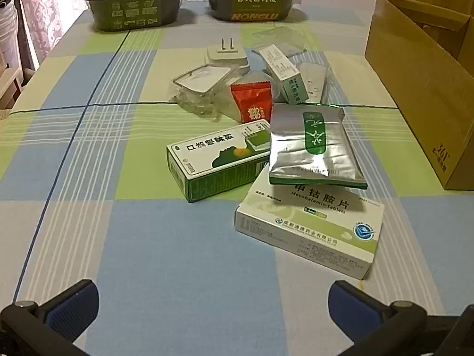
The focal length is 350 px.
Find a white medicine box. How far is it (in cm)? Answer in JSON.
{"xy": [309, 230], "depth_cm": 27.7}
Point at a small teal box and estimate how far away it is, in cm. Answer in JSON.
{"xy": [286, 74], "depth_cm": 39.6}
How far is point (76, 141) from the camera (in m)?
0.394
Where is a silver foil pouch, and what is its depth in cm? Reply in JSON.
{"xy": [311, 147], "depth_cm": 28.7}
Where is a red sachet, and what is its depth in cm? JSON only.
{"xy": [253, 102], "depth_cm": 39.4}
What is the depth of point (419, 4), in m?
0.463
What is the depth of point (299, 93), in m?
0.402
